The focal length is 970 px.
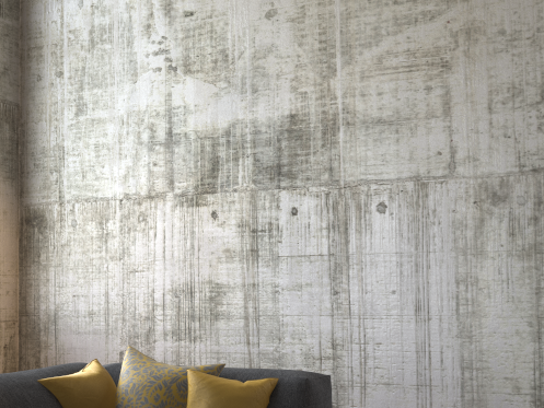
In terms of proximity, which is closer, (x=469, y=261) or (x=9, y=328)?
(x=469, y=261)

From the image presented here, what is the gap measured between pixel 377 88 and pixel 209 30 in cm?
133

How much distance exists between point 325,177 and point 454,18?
127 centimetres

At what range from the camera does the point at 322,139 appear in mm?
6412

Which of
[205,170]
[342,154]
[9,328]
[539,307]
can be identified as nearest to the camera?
[539,307]

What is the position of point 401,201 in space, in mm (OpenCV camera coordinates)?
(809, -11, 6154)

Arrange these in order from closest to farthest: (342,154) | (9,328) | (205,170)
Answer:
(342,154), (205,170), (9,328)

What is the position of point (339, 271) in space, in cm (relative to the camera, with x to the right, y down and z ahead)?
(44, 44, 628)

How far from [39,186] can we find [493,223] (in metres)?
3.43

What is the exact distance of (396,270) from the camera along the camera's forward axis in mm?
6124

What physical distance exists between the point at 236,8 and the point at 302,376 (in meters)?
3.65

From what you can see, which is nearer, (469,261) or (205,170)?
(469,261)

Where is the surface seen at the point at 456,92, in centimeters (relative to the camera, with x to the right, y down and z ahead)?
(113, -68, 606)

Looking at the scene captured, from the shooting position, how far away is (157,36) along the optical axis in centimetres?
701

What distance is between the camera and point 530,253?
580 centimetres

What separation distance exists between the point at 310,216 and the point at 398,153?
27.9 inches

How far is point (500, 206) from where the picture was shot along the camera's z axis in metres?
5.89

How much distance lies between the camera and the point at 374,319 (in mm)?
6156

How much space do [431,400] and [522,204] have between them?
51.7 inches

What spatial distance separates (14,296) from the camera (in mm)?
7309

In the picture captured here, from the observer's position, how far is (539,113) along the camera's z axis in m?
5.85

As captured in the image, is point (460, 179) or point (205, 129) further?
point (205, 129)

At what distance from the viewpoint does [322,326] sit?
20.7 ft
